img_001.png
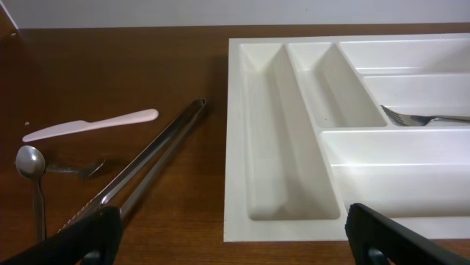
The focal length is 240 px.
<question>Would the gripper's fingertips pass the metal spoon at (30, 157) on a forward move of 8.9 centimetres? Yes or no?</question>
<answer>No</answer>
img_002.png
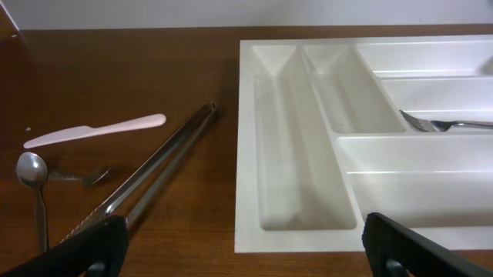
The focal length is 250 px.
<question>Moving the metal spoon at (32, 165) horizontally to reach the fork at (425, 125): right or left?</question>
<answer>Right</answer>
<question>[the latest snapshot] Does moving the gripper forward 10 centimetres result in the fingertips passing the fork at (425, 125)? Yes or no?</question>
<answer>No</answer>
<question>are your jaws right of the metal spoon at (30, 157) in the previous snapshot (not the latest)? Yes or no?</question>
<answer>Yes</answer>
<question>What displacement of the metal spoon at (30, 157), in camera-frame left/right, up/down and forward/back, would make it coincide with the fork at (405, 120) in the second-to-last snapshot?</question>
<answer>Right by 46.5 centimetres, up by 4.5 centimetres, forward by 5.7 centimetres</answer>
